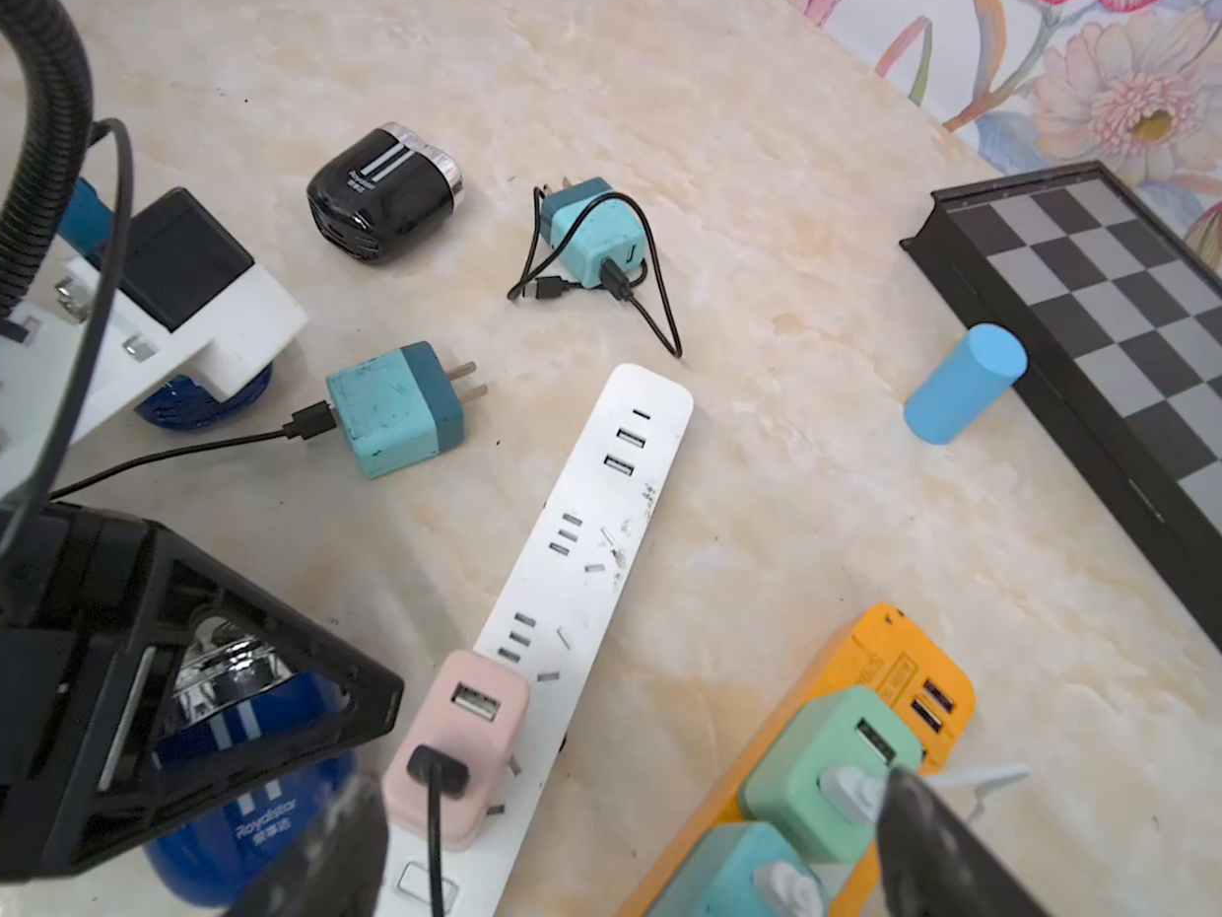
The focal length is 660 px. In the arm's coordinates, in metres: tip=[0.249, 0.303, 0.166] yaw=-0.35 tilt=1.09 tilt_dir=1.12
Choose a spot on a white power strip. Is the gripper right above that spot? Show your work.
White power strip: pixel (546, 629)
Spot straight below the gripper: (545, 890)
Offset right in the picture: about -0.009 m
Offset up in the picture: about 0.071 m
Picture right, in the arm's axes = (cos(yaw), sin(yaw)) = (cos(-0.35), sin(-0.35)) = (0.939, -0.343)
Picture up, in the arm's axes = (-sin(yaw), cos(yaw)) = (0.343, 0.939)
Move = offset right * picture right + offset up * picture up = -0.009 * (0.939, -0.343) + 0.071 * (0.343, 0.939) = (0.016, 0.070) m
Target = tip + move = (0.249, 0.303) + (0.016, 0.070) = (0.265, 0.373) m
Distance to move = sqrt(0.016^2 + 0.070^2) = 0.072 m
Lined up (within 0.02 m)? 0.072 >= 0.02, so no
